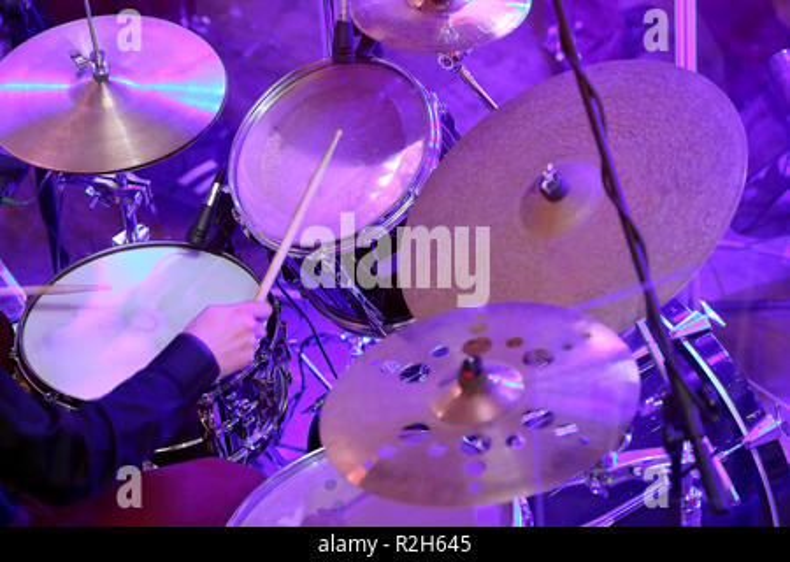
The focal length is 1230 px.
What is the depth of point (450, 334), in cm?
153.7
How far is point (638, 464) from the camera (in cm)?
167.4
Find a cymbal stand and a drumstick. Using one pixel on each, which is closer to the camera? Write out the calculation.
Cymbal stand: pixel (120, 199), depth ≈ 233.5 cm
Drumstick: pixel (295, 222), depth ≈ 161.8 cm
Comparison: 161.8 < 233.5
Closer: drumstick
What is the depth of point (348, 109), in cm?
204.5
